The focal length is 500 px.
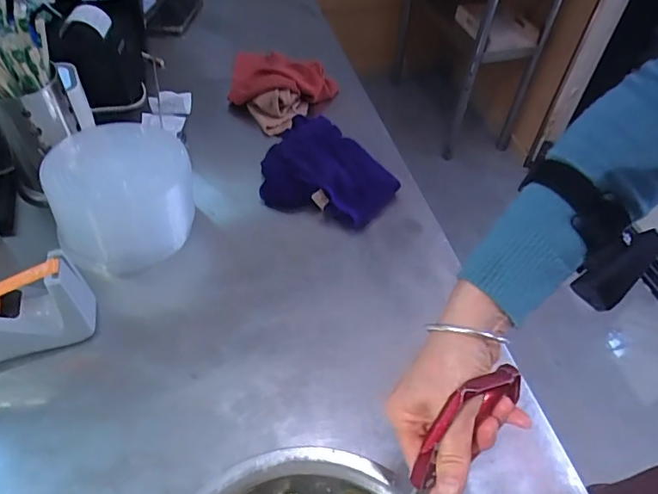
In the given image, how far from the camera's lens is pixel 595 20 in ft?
5.12

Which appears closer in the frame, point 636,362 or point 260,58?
point 260,58

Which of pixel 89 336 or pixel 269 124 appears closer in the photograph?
pixel 89 336

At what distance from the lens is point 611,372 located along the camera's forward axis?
4.603 feet

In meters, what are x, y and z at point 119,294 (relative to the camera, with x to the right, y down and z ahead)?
(-0.261, 0.059, 0.616)

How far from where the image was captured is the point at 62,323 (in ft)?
1.75

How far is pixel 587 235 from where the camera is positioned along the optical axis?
35.9cm

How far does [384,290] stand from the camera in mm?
619

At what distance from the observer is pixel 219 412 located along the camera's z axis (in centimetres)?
51.7

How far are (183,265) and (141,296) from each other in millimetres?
67

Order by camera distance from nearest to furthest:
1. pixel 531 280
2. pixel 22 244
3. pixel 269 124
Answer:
pixel 531 280, pixel 22 244, pixel 269 124

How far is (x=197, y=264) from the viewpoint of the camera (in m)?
0.65

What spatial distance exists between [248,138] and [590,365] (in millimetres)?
1172

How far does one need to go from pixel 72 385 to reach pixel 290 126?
484mm

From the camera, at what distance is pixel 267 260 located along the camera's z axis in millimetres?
640

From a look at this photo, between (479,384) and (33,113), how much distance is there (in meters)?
0.60

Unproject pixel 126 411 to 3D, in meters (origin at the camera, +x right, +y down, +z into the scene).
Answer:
(-0.210, 0.170, 0.513)

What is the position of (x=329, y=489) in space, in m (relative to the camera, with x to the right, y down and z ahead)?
(0.001, 0.215, 0.441)

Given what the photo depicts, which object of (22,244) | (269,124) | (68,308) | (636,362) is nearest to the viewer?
(68,308)

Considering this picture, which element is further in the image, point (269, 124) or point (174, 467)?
point (269, 124)

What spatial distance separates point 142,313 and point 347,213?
0.977ft

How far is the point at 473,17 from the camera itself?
5.813 feet

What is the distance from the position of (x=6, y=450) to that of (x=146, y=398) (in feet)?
0.43
